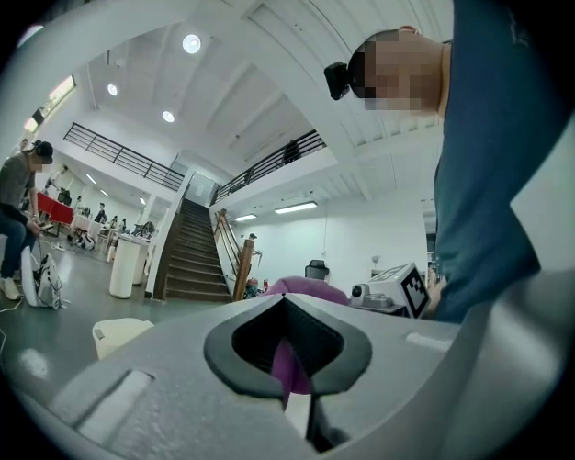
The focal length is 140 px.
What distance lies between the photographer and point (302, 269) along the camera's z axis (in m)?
3.12

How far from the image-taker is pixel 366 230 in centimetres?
243.7

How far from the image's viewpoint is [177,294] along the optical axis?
1719 mm

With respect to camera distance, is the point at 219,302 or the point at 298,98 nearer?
the point at 298,98

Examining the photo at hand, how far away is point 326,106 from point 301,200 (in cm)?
234.2

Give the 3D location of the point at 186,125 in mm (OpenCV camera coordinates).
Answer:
(-4284, -4428, 4195)

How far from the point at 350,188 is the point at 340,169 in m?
0.86

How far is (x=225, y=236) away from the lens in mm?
3751

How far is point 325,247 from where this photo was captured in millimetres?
2910

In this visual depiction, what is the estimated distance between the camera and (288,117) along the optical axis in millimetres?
4058

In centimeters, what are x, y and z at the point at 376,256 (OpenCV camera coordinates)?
(148.4, 45.2, 209.3)

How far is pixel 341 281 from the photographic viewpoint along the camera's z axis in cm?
246.3

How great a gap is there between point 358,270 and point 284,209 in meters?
2.06

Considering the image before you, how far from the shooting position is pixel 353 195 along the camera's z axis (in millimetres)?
2799

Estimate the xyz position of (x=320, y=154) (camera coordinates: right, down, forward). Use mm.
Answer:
(526, -1206, 2030)

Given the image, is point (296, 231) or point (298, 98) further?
point (296, 231)

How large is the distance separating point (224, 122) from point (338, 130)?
208.67 inches

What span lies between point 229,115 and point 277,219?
14.602 ft

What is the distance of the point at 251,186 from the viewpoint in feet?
10.91

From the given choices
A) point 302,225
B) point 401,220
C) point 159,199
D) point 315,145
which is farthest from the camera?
point 159,199

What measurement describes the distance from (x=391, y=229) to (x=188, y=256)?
13.331 feet

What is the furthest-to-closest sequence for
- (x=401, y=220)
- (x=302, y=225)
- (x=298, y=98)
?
(x=302, y=225), (x=401, y=220), (x=298, y=98)
